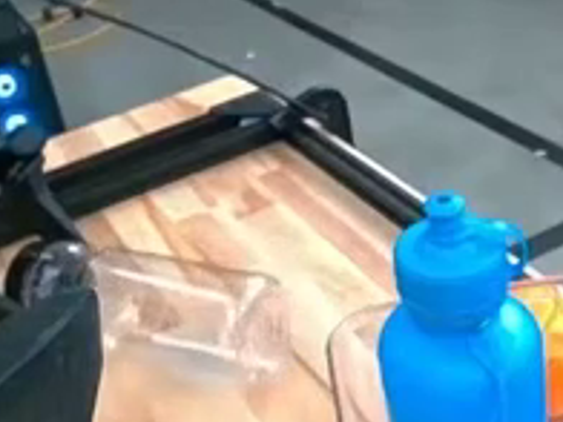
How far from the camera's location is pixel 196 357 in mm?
609

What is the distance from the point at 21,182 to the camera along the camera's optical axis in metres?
0.695

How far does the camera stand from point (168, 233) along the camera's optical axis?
78.5cm

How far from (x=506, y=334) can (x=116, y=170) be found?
54.7 cm

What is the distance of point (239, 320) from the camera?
0.608 metres

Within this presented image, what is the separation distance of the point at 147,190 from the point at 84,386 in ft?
2.486

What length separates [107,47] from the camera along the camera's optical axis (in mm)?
3534

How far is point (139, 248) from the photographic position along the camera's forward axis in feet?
2.538

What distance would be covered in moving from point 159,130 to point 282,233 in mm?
227

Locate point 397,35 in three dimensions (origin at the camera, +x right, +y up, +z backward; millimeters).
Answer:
(424, 636, -3385)

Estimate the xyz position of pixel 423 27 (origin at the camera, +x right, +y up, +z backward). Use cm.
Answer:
(52.5, 67.8, -343.2)

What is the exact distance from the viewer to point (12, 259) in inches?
28.26

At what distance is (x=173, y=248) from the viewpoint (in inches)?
30.13

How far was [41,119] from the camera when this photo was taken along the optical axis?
2.408 m

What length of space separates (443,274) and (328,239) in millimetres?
365

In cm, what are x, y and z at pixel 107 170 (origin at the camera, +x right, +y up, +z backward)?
(-15.9, 3.8, -87.2)
